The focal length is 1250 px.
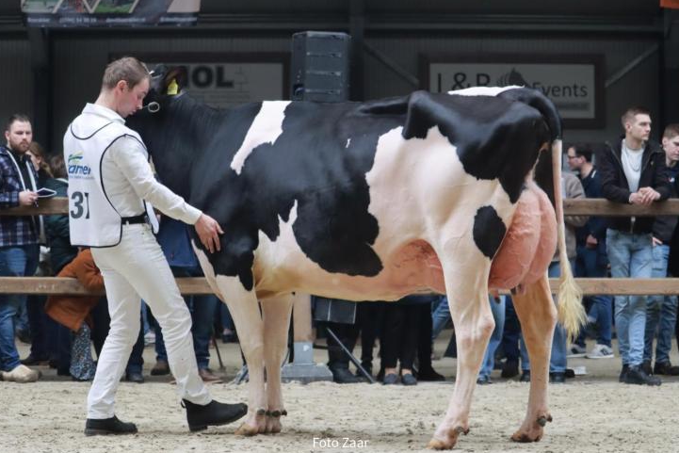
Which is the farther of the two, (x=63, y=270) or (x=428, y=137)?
(x=63, y=270)

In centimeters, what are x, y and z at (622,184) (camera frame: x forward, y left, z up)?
(1025, -233, 35)

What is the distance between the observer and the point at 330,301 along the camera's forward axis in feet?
33.8

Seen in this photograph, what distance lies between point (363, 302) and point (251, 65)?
371 inches

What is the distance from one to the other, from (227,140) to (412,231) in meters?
1.45

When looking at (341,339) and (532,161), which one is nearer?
(532,161)

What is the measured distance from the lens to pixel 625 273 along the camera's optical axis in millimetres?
10436

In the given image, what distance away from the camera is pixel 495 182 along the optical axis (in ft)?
21.7

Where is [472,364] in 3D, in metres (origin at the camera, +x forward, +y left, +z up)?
(6.66, -0.71, -0.73)

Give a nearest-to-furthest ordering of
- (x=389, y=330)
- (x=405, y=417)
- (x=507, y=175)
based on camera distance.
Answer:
1. (x=507, y=175)
2. (x=405, y=417)
3. (x=389, y=330)

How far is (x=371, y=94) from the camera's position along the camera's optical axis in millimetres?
19651

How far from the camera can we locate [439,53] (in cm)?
1951

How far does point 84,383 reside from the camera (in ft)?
33.8

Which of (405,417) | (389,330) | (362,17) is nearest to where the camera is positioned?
(405,417)

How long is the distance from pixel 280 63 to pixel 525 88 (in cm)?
1289

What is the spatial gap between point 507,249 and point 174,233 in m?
4.26

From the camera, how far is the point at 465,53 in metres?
19.4

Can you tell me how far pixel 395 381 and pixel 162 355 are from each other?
2.16 m

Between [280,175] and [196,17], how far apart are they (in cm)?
896

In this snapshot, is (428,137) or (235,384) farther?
(235,384)

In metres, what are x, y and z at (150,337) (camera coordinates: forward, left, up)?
(14.75, 2.23, -1.31)

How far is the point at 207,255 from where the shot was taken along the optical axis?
24.4 ft

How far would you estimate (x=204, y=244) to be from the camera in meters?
7.34
